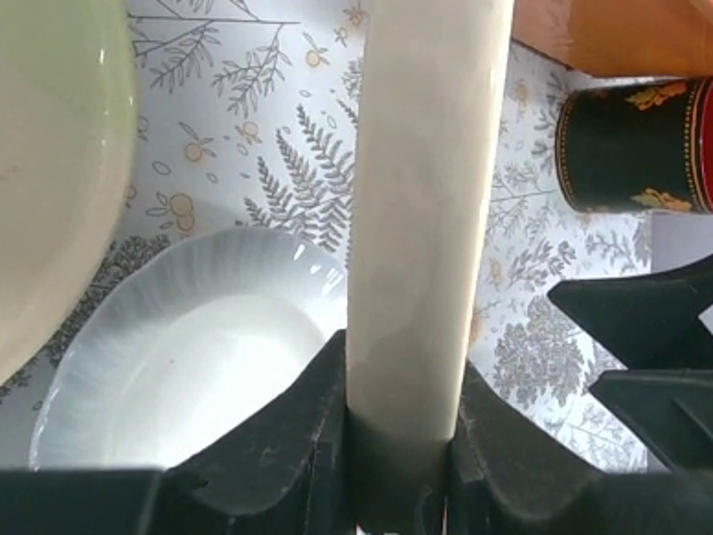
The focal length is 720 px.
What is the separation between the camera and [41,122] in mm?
229

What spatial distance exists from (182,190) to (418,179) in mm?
246

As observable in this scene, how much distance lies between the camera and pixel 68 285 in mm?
237

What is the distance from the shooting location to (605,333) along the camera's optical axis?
0.401 metres

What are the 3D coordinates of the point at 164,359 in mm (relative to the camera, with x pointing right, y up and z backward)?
(-77, -37, -295)

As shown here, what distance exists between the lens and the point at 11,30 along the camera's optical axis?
220 millimetres

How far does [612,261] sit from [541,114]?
0.181 meters

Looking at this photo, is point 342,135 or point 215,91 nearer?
point 215,91

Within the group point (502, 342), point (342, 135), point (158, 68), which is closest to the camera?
point (158, 68)

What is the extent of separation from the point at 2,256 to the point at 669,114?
0.437m

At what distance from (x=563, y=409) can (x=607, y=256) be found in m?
0.146

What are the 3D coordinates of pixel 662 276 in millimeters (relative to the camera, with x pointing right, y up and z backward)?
(172, -5, -393)

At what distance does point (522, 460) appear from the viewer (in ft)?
0.268

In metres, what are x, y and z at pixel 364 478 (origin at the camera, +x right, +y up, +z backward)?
(0.001, -0.030, -0.103)

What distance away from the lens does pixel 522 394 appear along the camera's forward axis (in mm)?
538

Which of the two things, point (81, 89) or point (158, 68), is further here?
point (158, 68)

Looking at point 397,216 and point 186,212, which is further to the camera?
point 186,212

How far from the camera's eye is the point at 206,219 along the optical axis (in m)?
0.324

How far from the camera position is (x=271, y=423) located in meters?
0.096

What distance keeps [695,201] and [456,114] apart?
0.481 meters

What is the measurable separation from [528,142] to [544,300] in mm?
123

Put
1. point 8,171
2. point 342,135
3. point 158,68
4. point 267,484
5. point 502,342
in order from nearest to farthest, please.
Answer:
point 267,484, point 8,171, point 158,68, point 342,135, point 502,342

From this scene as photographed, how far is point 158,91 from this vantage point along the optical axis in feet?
0.998
